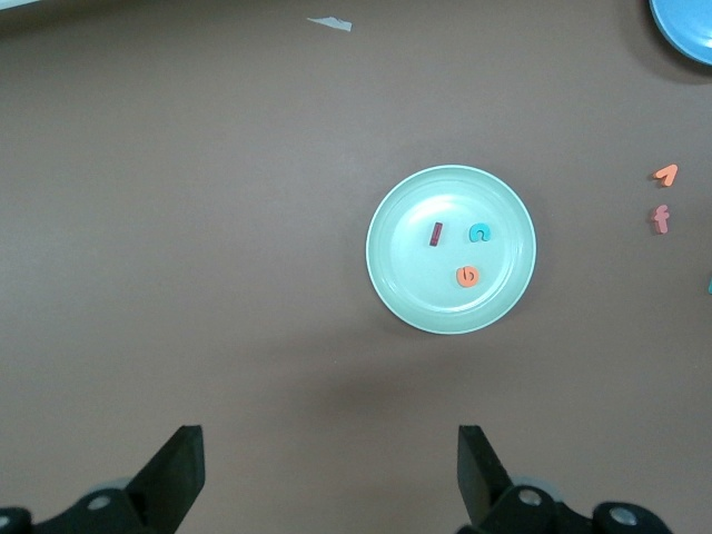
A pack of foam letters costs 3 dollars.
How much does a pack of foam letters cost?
3 dollars

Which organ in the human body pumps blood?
The heart

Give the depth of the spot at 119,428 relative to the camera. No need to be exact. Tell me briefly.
Around 557 mm.

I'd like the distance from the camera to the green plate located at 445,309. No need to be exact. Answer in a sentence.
Its depth is about 520 mm.

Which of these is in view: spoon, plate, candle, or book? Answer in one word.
Plate

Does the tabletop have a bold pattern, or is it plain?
It is plain, a greyish-brown surface with no bold pattern.

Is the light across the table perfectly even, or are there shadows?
The light is soft but uneven, with faint shadows on the table.

